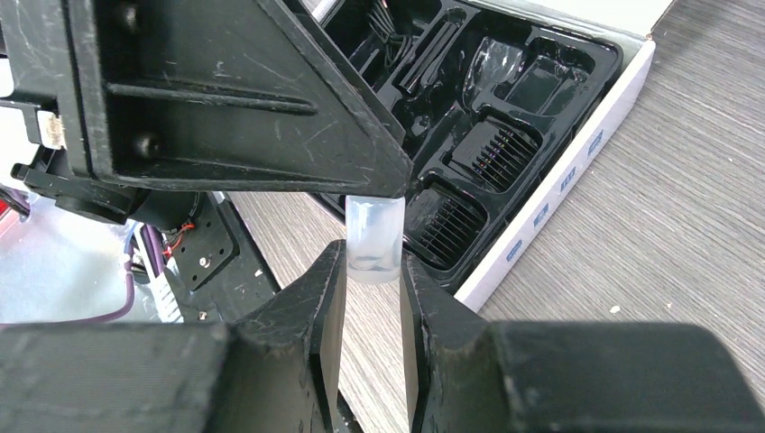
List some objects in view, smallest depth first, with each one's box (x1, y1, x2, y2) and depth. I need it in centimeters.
1. white cardboard box: [456, 0, 673, 311], 23.6 cm
2. black plastic tray: [324, 0, 622, 293], 27.1 cm

